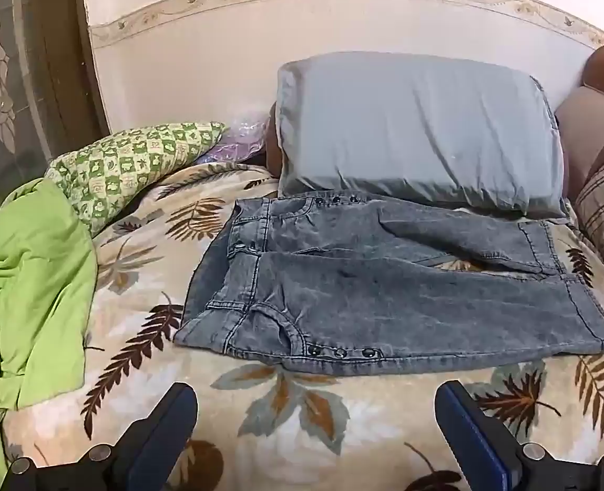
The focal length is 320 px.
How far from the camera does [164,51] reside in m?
0.891

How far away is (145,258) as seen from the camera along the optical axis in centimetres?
53.1

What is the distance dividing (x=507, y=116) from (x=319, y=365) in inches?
25.12

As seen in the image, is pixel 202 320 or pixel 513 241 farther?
pixel 513 241

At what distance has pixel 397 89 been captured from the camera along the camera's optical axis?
605mm

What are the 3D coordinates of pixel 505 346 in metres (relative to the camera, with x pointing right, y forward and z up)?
(0.258, 0.334, -0.118)

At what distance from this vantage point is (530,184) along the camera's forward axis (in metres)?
0.534

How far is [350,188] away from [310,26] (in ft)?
1.955

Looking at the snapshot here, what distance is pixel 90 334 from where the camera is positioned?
0.388 meters

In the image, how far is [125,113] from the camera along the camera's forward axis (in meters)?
1.034

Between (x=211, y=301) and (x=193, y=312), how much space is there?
0.096 feet

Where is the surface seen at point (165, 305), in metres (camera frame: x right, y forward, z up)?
(-0.196, 0.428, -0.081)

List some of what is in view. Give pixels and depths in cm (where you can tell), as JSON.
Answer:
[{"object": "green-checked cushion", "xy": [127, 162], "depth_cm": 62.6}, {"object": "pale blue pillow", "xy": [416, 131], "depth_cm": 58.4}, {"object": "bright green cloth", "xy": [11, 294]}]

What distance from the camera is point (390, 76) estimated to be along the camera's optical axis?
61.3 cm

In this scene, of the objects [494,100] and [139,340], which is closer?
[139,340]

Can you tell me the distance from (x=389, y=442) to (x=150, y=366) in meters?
0.290

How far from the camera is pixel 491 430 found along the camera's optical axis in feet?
0.227

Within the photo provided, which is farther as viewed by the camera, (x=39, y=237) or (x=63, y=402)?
(x=39, y=237)
